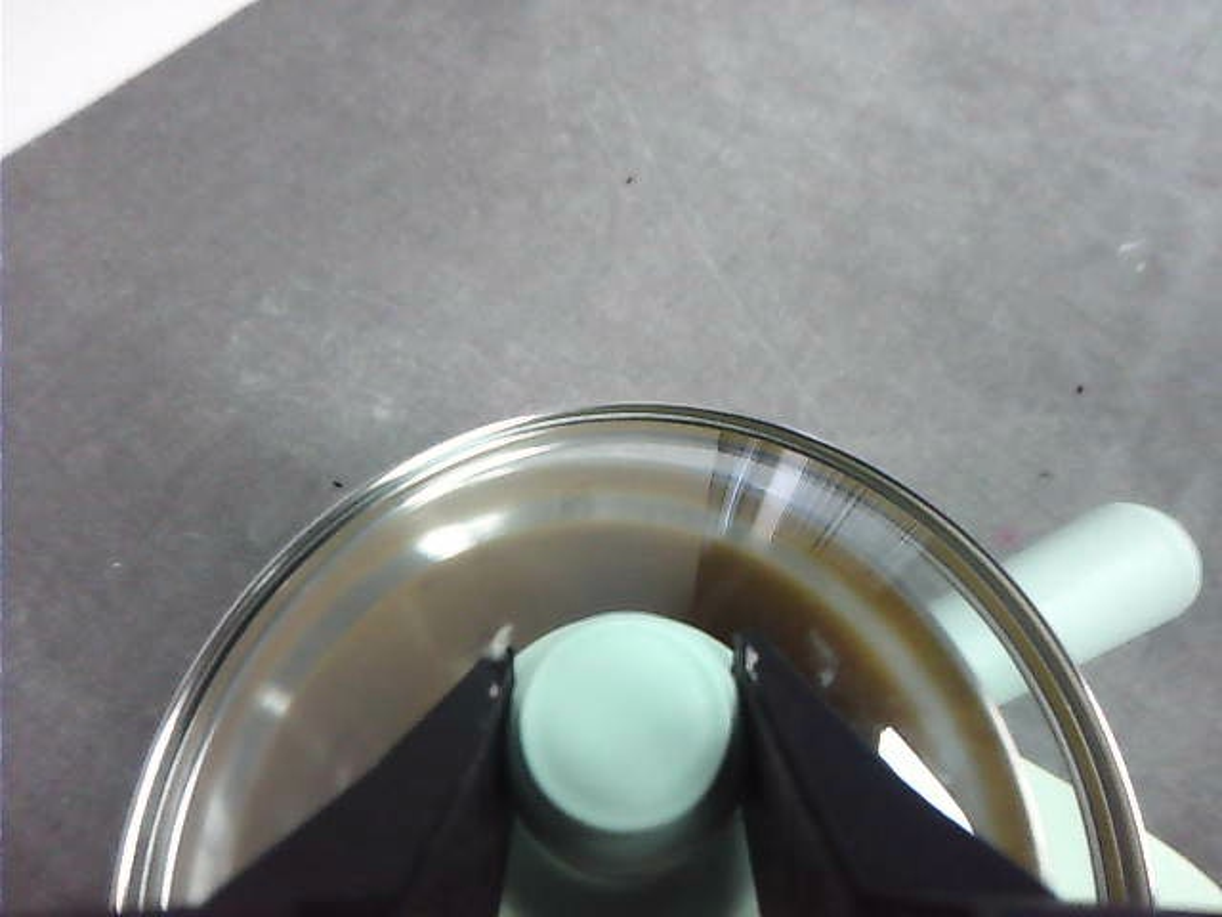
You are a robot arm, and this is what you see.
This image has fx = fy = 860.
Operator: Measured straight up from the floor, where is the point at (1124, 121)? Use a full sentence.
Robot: The point at (1124, 121) is 0 mm above the floor.
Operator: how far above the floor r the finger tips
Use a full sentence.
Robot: The fingertips are 188 mm off the floor.
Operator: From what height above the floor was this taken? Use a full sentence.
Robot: The camera is 308 mm above the floor.
